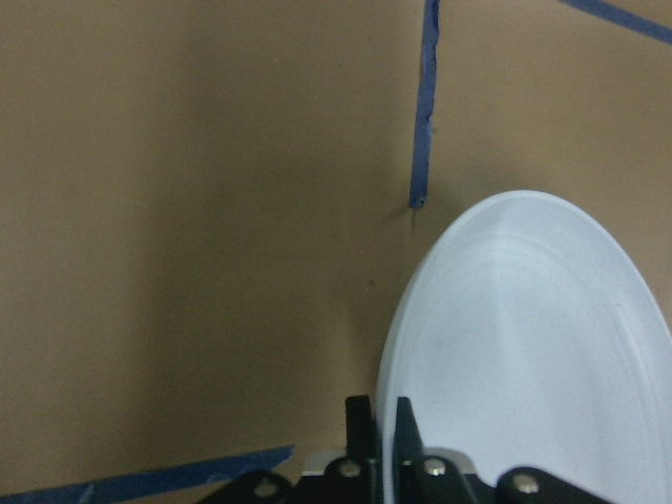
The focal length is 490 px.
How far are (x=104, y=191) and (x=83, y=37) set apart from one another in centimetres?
5.3

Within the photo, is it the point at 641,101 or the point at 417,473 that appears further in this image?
the point at 641,101

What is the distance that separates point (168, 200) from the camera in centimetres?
18.5

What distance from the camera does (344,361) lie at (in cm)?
22.5

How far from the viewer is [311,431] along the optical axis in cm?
21.9

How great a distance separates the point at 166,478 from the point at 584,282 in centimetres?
19.1

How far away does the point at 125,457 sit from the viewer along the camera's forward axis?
0.605 feet

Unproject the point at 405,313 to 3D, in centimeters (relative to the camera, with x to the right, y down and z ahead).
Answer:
(2.3, 2.0, 16.4)

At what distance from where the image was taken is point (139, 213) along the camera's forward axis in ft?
0.591

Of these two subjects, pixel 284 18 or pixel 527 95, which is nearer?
pixel 284 18

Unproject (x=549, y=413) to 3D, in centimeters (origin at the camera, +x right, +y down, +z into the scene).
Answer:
(9.0, 6.8, 20.7)

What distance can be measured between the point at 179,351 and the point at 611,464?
19.1 cm

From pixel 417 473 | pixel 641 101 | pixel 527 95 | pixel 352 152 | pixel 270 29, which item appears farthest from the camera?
pixel 641 101

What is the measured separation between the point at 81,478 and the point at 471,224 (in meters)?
0.171

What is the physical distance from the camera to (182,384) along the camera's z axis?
0.192 m

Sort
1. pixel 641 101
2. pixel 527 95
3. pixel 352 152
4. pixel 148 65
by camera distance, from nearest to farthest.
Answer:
pixel 148 65 → pixel 352 152 → pixel 527 95 → pixel 641 101

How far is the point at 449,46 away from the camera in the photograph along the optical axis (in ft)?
0.786

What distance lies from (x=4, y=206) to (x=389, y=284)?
156 millimetres

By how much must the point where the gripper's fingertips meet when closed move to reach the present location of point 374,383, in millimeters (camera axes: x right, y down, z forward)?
(5, 5, 73)

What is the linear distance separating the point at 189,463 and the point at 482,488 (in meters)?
0.129

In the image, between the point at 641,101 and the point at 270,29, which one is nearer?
the point at 270,29

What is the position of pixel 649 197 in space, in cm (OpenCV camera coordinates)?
(20.7, -3.7, 32.4)

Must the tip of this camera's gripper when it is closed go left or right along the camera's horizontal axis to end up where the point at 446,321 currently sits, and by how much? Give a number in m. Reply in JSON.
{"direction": "right", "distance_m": 0.028}

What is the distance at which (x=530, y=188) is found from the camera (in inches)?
10.74

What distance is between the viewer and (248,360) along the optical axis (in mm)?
204

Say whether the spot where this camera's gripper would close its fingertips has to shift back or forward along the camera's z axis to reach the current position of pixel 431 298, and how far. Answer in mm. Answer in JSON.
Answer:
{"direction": "forward", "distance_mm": 19}

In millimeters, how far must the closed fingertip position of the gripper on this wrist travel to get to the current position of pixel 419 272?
57
